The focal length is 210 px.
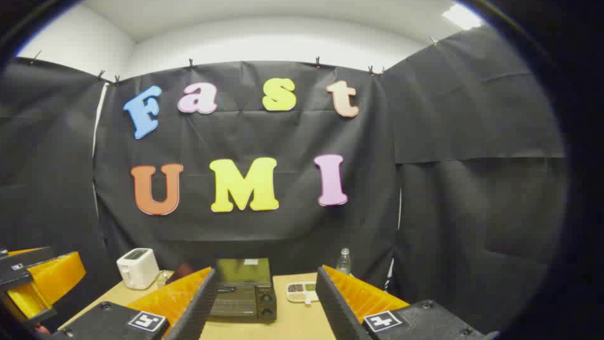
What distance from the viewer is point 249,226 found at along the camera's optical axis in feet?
3.25

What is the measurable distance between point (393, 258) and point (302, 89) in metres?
1.36

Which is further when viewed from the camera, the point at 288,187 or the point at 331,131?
the point at 331,131

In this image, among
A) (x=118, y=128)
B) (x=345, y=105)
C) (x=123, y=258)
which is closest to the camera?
(x=123, y=258)

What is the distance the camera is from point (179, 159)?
0.94m

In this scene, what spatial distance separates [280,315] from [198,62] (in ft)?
5.40

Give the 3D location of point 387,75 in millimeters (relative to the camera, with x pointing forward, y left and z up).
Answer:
(1330, -708, 855)

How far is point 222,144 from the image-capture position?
104.8cm

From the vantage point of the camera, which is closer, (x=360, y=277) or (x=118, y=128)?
(x=118, y=128)

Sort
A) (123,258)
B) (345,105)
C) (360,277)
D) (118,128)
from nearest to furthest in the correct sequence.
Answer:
(123,258) → (118,128) → (360,277) → (345,105)

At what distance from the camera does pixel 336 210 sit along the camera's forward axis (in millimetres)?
1109

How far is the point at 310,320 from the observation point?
20.08 inches

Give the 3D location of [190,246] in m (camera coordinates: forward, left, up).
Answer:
(0.869, 0.579, -0.450)

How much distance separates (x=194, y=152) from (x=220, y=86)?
1.683 feet

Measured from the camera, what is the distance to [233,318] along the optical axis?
46.9 cm

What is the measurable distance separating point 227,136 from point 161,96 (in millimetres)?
525

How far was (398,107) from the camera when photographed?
4.137ft

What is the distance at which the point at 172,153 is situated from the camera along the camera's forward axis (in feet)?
3.03

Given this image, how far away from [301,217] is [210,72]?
117.1cm

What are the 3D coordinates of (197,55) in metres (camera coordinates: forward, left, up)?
(1.065, 0.665, 0.959)

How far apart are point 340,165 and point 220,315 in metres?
1.02

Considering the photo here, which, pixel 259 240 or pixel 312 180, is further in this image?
pixel 312 180

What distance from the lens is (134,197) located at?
79.4 cm
